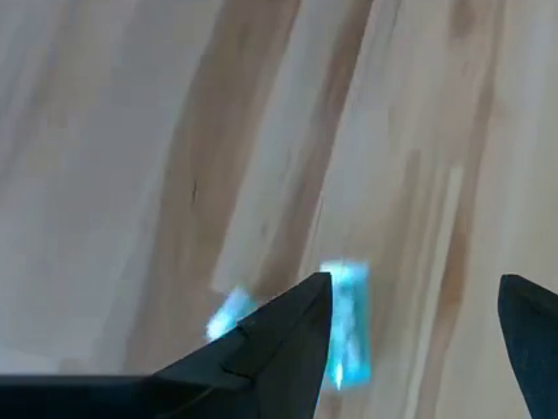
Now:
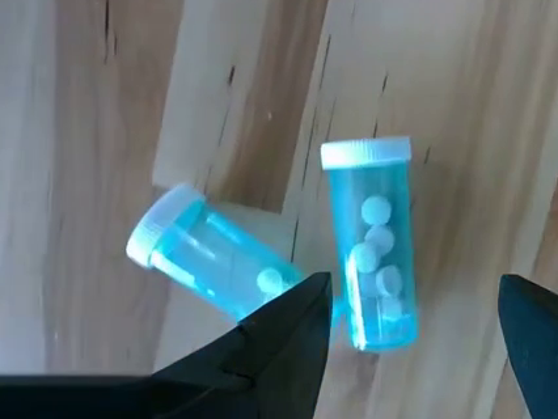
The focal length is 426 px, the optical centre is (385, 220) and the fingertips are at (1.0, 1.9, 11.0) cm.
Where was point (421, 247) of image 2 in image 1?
[369, 327]
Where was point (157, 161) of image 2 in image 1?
[215, 275]
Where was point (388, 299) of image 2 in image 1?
[352, 356]
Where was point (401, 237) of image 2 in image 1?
[359, 319]
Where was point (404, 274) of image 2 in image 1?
[362, 339]
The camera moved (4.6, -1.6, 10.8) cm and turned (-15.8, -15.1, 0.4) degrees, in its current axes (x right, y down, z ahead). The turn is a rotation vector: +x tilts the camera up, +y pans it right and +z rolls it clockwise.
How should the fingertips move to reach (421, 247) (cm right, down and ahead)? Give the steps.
In image 1: (369, 327)
Lens distortion: small
Without the rotation = (369, 327) rotated by (15.8, 15.1, -0.4) degrees = (483, 208)
Shift in x = 483 - 421 = 62 px
Pixels from centre = 483 - 385 = 98 px
Depth = (focal length · move right - pixels from centre · move ahead) / shift = (426 · 4.6 - 98 · 10.8) / 62 = (1959.6 - 1058.4) / 62 = 901.2 / 62 = 14.5 cm
Right of the camera = (x - centre x) · depth / focal length = (421 - 385) · 14.5 / 426 = 1.2 cm
Down from the camera = (y - centre y) · depth / focal length = (247 - 220) · 14.5 / 426 = 0.9 cm
From the fingertips = (right, down, depth) - fingertips = (1.2, 0.9, 14.5) - (1.0, 1.9, 11.0) = (0.2, -1.0, 3.5) cm
Between the fingers? no
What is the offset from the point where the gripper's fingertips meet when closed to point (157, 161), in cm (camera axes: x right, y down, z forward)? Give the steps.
In image 1: (215, 275)
Lens distortion: small
Without the rotation = (215, 275) rotated by (15.8, 15.1, -0.4) degrees = (336, 157)
Shift in x = 336 - 157 = 179 px
Pixels from centre = 336 - 385 = -49 px
Depth = (focal length · move right - pixels from centre · move ahead) / shift = (426 · 4.6 - (-49) · 10.8) / 179 = (1959.6 - (-529.2)) / 179 = 2488.8 / 179 = 13.9 cm
Right of the camera = (x - centre x) · depth / focal length = (157 - 385) · 13.9 / 426 = -7.4 cm
Down from the camera = (y - centre y) · depth / focal length = (161 - 220) · 13.9 / 426 = -1.9 cm
From the fingertips = (right, down, depth) - fingertips = (-7.4, -1.9, 13.9) - (1.0, 1.9, 11.0) = (-8.4, -3.8, 2.9) cm
Between the fingers? no
